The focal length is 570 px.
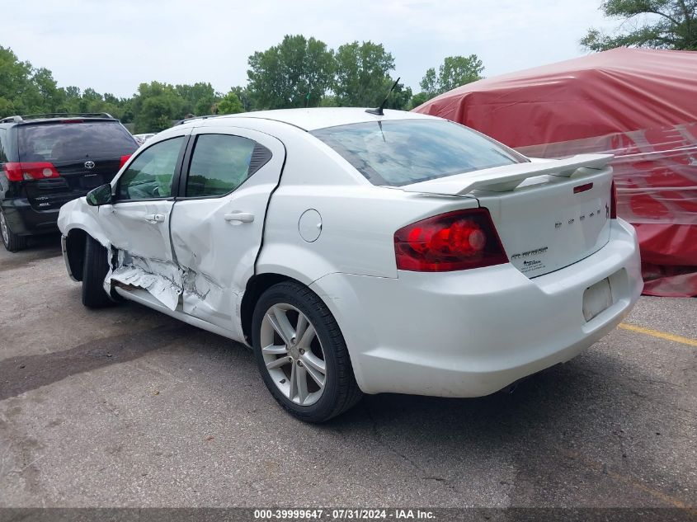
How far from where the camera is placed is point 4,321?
4.86 meters

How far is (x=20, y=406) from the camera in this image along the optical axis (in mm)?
3281

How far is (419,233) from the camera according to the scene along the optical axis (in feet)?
7.47

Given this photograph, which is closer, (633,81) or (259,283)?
(259,283)

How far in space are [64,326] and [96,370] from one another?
1.11m

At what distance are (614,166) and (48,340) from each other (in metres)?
4.83

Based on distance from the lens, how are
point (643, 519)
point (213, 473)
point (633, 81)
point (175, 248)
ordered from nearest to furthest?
point (643, 519)
point (213, 473)
point (175, 248)
point (633, 81)

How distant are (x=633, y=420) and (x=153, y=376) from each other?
2731 mm

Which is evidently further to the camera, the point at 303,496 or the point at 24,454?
the point at 24,454

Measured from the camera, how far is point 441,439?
2.70 metres

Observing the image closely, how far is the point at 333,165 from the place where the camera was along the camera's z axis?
274 centimetres

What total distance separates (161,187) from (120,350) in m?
1.20

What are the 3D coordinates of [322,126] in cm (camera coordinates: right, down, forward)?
(-14, -73, 309)

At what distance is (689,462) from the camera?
2.42m

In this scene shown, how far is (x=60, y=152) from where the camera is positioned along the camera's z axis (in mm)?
7207

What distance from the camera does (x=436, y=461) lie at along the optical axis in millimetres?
2535

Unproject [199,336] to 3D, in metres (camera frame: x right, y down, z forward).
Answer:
(-1.12, 0.56, 4.27)

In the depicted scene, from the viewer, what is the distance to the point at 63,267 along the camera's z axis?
6730 millimetres

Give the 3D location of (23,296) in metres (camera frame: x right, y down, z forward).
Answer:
(-3.18, 0.35, 5.59)

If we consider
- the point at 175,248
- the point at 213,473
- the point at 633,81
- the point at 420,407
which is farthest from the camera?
the point at 633,81

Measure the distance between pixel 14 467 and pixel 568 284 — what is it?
266 cm

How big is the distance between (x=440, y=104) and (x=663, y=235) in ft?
8.84

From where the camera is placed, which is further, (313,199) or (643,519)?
(313,199)
